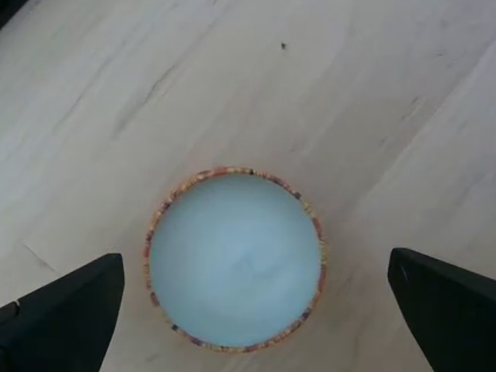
> What is the depth gap between the gripper fingertips and the tealight at [236, 258], along the approach direction only? Answer in a sentence.
Projected onto the approach axis, the distance from the fingertips to the tealight at [236, 258] comes to 12 mm.
